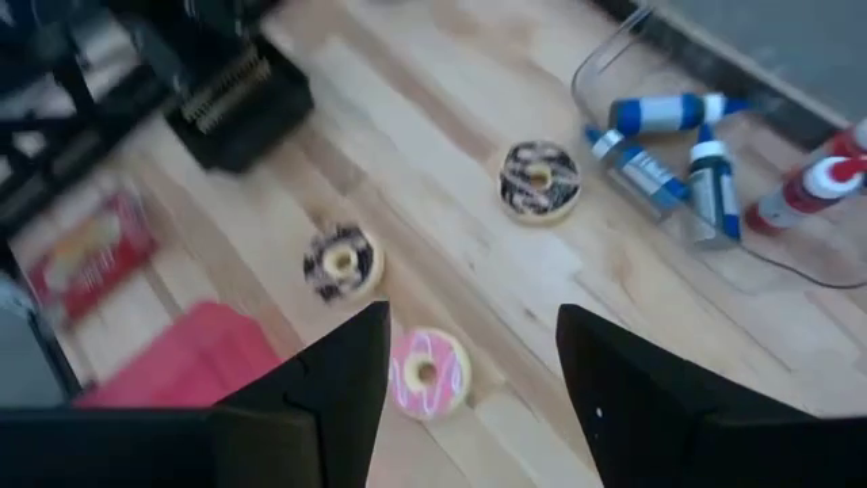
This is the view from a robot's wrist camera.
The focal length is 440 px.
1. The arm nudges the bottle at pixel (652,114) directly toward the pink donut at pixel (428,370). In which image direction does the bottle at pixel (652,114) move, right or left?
left
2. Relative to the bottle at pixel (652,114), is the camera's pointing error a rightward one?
no
